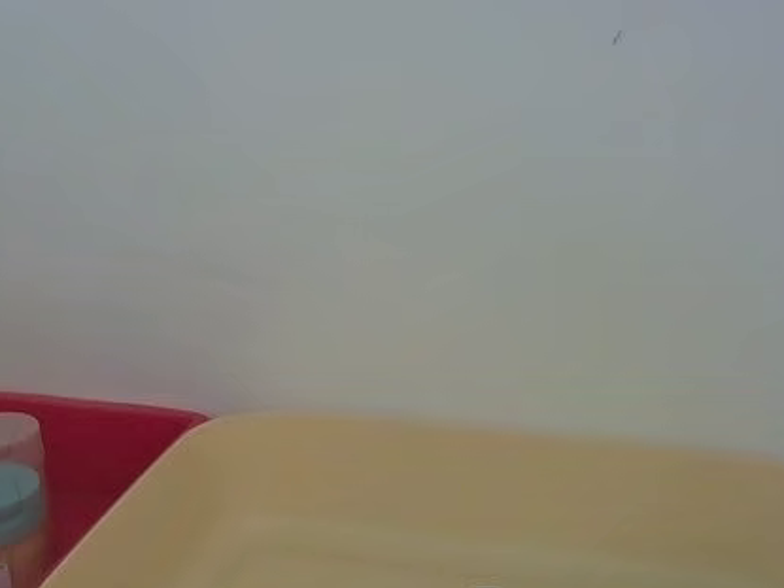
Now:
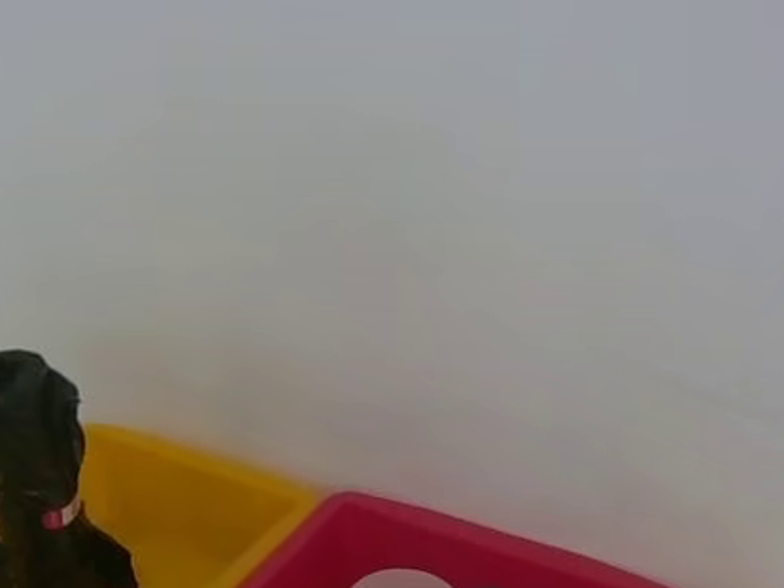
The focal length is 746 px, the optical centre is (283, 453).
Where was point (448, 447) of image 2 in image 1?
[42, 342]
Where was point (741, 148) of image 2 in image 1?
[161, 110]
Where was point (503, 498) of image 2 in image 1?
[85, 376]
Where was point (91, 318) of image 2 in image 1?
out of view
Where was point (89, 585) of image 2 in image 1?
out of view
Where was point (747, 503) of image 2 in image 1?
[224, 345]
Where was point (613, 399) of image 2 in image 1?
[134, 286]
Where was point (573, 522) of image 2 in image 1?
[132, 384]
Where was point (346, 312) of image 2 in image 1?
out of view
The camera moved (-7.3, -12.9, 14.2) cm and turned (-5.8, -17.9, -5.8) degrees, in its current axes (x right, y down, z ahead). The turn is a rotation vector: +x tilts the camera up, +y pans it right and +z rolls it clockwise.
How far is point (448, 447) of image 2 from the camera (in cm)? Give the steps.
Match in image 1: (42, 342)
Lens distortion: small
Without the rotation = (42, 342) rotated by (5.8, 17.9, 5.8) degrees = (296, 258)
Parallax in y = 258 - 447 = -189 px
Pixels from centre = 258 - 453 = -195 px
Depth = (focal length × move down - pixels from centre × move ahead) / parallax = (746 × (-12.9) - (-195) × 14.2) / (-189) = (-9623.4 - (-2769)) / (-189) = -6854.4 / (-189) = 36.3 cm
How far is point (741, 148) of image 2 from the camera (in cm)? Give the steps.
Match in image 1: (161, 110)
Lens distortion: small
Without the rotation = (161, 110) rotated by (5.8, 17.9, 5.8) degrees = (437, 12)
Parallax in x = 437 - 741 = -304 px
Pixels from centre = 437 - 283 = 154 px
Depth = (focal length × move right - pixels from centre × move ahead) / parallax = (746 × (-7.3) - 154 × 14.2) / (-304) = (-5445.8 - 2186.8) / (-304) = -7632.6 / (-304) = 25.1 cm
